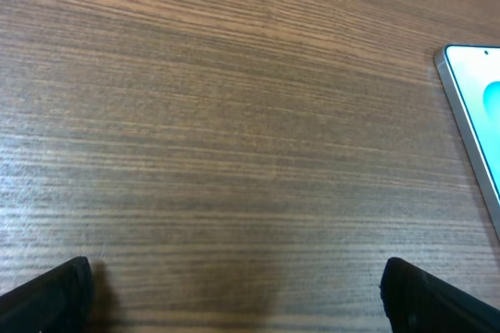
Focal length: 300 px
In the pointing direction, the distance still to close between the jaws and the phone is 117 mm.
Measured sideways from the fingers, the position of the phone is 150 mm to the right.
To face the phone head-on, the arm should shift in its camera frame up.
